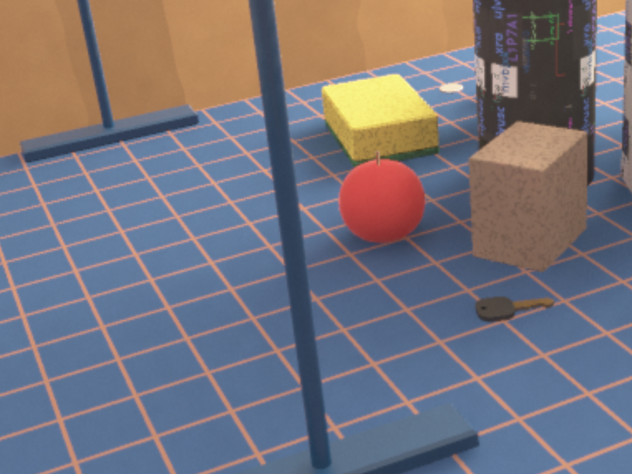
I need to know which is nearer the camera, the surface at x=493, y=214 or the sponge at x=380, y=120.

The surface at x=493, y=214

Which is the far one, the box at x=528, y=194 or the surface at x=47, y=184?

The surface at x=47, y=184

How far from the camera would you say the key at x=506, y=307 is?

0.665 m

